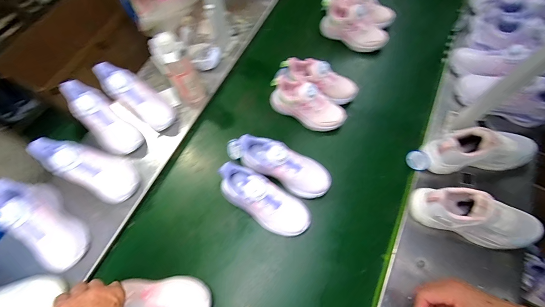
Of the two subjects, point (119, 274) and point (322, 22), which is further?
point (322, 22)

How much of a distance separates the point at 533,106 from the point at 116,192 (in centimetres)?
93.6

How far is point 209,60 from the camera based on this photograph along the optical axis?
0.70 m

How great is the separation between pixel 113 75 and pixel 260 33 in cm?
43.5

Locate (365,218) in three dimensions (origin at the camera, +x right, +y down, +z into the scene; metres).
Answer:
(0.217, 0.151, 0.580)

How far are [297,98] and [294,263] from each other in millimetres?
382

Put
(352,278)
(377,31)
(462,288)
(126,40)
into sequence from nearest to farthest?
1. (462,288)
2. (352,278)
3. (377,31)
4. (126,40)

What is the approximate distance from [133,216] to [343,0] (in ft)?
2.69

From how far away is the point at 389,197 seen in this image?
0.59 meters

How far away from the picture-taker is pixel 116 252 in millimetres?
559

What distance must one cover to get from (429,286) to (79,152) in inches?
27.48

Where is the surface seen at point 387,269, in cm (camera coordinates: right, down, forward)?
(24.0, 24.2, 51.9)

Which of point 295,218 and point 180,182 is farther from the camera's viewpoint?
point 180,182

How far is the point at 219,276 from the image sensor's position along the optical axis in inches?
21.82

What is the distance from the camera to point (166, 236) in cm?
58.6

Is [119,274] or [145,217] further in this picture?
[145,217]

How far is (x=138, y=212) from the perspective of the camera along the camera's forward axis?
0.60 m

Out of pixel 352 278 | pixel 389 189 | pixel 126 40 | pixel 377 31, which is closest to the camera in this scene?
pixel 352 278

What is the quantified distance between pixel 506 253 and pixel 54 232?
0.91 meters

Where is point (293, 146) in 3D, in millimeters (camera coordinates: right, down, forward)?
(55, -18, 665)

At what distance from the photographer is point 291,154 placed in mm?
562

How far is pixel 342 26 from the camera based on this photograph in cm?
74.1

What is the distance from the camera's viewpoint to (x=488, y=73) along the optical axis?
0.58m
